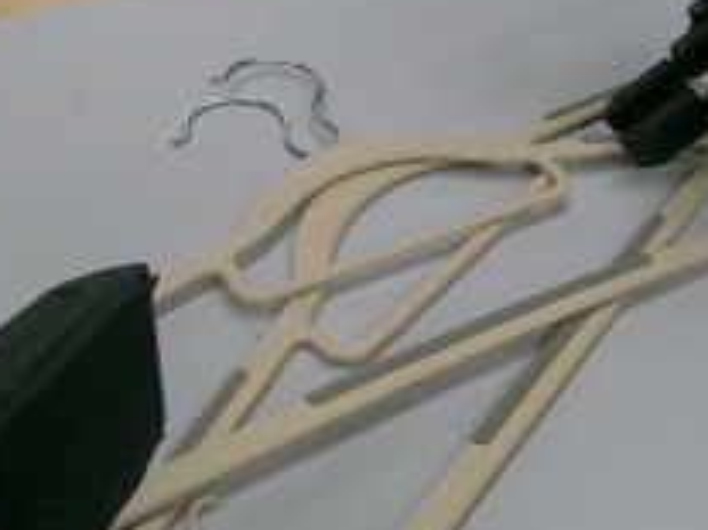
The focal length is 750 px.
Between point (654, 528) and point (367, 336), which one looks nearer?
point (654, 528)

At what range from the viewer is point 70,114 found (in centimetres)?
34.7

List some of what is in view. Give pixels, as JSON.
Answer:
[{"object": "hangers", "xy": [439, 350]}]

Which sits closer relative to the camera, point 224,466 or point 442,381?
point 224,466

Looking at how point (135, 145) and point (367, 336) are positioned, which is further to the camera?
point (135, 145)

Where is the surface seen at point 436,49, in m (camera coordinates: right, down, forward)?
(0.046, -0.121, 0.411)

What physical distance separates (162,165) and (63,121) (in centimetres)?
5.6

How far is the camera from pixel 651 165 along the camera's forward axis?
1.094ft

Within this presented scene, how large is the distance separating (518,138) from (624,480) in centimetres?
17.8

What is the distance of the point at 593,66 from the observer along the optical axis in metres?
0.408

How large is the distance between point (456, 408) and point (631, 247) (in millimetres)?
113

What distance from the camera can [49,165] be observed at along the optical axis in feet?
1.050

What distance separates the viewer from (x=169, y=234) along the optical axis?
0.969 ft

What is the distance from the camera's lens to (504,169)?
33.8 centimetres

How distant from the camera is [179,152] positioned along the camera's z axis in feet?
1.087

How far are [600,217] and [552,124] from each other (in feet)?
0.220

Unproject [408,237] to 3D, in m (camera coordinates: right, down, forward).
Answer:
(0.022, -0.011, 0.298)

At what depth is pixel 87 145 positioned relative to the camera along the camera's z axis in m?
0.332
